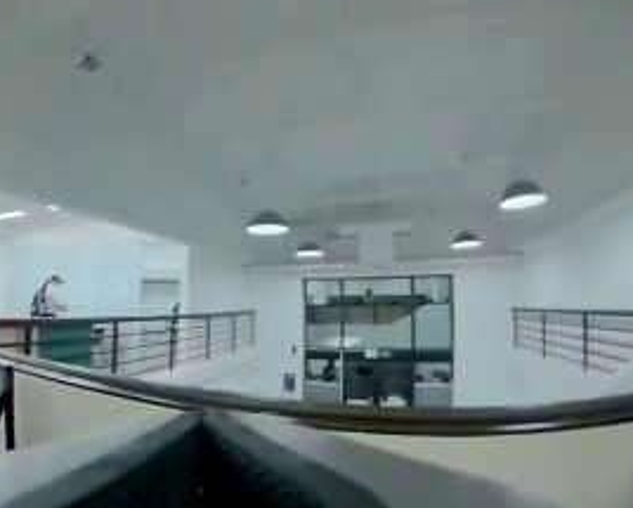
[INFO] camera depth of pixel (511, 15): 8.9 ft
[INFO] lens-to-pixel (508, 140) distance: 14.9 ft
[INFO] viewer distance to pixel (355, 157): 16.0 ft
[INFO] farthest of pixel (235, 31) and pixel (464, 256): pixel (464, 256)
[INFO] pixel (67, 72) distance from viewpoint: 8.4 ft
[INFO] d(pixel (235, 31), pixel (201, 140)): 5.8 ft
